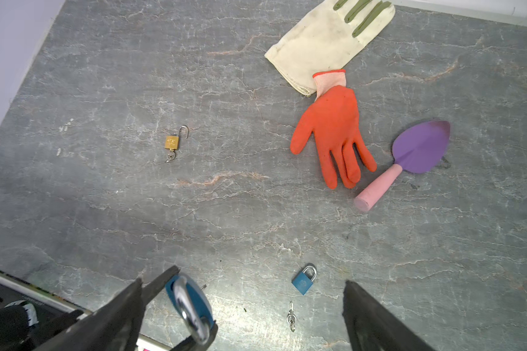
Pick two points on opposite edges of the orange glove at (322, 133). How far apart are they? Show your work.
True size ~ 12.0 cm
Endpoints: (290, 144), (358, 123)
Size in pixels = sqrt((358 - 290)**2 + (144 - 123)**2) = 71 px
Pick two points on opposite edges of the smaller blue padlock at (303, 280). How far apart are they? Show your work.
True size ~ 4.3 cm
Endpoints: (297, 289), (315, 267)
Size in pixels = sqrt((315 - 297)**2 + (289 - 267)**2) = 28 px
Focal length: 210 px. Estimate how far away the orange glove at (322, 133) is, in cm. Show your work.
Distance from the camera = focal length * true size / size in pixels = 210 * 12.0 / 71 = 35.5 cm
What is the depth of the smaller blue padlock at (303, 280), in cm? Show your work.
Distance from the camera = focal length * true size / size in pixels = 210 * 4.3 / 28 = 32.2 cm
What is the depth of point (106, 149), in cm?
41.8
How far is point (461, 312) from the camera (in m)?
0.311
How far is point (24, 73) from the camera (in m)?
0.479
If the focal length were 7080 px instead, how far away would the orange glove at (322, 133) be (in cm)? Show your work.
Distance from the camera = focal length * true size / size in pixels = 7080 * 12.0 / 71 = 1196.6 cm
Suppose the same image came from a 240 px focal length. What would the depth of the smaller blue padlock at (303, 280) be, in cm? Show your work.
Distance from the camera = focal length * true size / size in pixels = 240 * 4.3 / 28 = 36.9 cm
